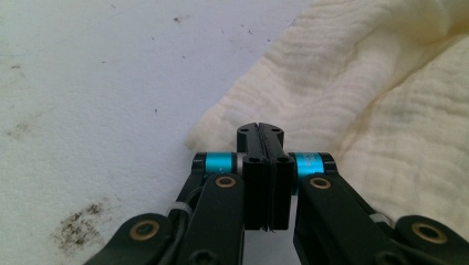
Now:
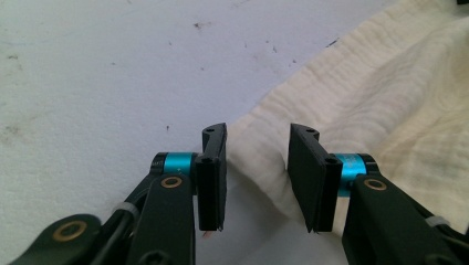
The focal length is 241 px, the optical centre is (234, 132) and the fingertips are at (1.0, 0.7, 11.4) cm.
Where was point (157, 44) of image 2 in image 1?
[141, 40]
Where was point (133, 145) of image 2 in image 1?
[126, 128]
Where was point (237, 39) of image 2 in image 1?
[214, 27]
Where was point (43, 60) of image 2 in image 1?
[42, 66]
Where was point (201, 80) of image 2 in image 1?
[183, 66]
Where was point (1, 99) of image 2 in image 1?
[10, 103]
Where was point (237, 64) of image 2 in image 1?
[215, 49]
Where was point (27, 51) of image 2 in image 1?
[27, 60]
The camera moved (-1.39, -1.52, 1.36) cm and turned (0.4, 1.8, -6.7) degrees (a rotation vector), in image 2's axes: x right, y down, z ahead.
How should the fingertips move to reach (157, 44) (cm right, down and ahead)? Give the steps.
In image 1: (141, 40)
Lens distortion: small
Without the rotation = (141, 40) rotated by (-0.4, -1.8, 6.7) degrees = (144, 30)
Parallax in y = 30 - 44 = -14 px
Pixels from centre = 30 - 132 = -102 px
Depth = (focal length * move down - pixels from centre * move ahead) / parallax = (241 * (-1.52) - (-102) * 1.36) / (-14) = (-366.32 - (-138.72)) / (-14) = -227.6 / (-14) = 16.3 cm
Right of the camera = (x - centre x) * depth / focal length = (157 - 234) * 16.3 / 241 = -5.2 cm
Down from the camera = (y - centre y) * depth / focal length = (44 - 132) * 16.3 / 241 = -6.0 cm
Offset = (right, down, depth) - fingertips = (-5.2, -6.0, 16.3) - (1.0, 0.7, 11.4) = (-6.2, -6.7, 4.9) cm
Between the fingers? no
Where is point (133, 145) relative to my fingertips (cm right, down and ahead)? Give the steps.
In image 1: (126, 128)
Lens distortion: small
Without the rotation = (126, 128) rotated by (-0.4, -1.8, 6.7) degrees = (118, 116)
Parallax in y = 116 - 145 = -29 px
Pixels from centre = 116 - 132 = -16 px
Depth = (focal length * move down - pixels from centre * move ahead) / parallax = (241 * (-1.52) - (-16) * 1.36) / (-29) = (-366.32 - (-21.76)) / (-29) = -344.56 / (-29) = 11.9 cm
Right of the camera = (x - centre x) * depth / focal length = (133 - 234) * 11.9 / 241 = -5.0 cm
Down from the camera = (y - centre y) * depth / focal length = (145 - 132) * 11.9 / 241 = 0.6 cm
Offset = (right, down, depth) - fingertips = (-5.0, 0.6, 11.9) - (1.0, 0.7, 11.4) = (-6.0, -0.1, 0.5) cm
Between the fingers? no
